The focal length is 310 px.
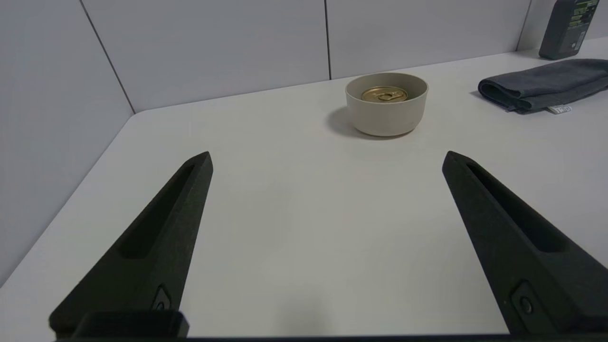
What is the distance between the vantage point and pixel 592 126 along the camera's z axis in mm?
388

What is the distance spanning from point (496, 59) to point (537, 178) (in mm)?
399

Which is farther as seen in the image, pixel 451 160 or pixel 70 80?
pixel 70 80

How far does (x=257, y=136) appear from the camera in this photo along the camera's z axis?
19.00 inches

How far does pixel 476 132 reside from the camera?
1.365 feet

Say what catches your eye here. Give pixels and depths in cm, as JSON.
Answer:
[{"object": "can", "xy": [384, 93], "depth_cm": 46.1}, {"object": "bowl", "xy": [386, 118], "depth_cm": 40.0}]

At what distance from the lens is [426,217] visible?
12.00 inches

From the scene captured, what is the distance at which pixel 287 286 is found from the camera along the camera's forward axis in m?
0.260

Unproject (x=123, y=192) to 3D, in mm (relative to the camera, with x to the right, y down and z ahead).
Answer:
(-235, 31, 403)

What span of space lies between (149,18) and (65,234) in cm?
38.7

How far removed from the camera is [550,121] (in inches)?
16.10

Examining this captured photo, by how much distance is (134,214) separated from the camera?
1.187ft

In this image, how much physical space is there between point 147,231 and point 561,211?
0.361 m

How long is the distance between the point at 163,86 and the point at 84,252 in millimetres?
386

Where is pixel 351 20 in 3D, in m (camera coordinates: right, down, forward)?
(0.097, -0.281, 0.579)

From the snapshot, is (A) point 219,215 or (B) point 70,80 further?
(B) point 70,80

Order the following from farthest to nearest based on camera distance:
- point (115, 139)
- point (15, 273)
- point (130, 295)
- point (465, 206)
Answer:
point (115, 139) → point (15, 273) → point (465, 206) → point (130, 295)

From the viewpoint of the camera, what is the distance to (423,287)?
0.802 ft
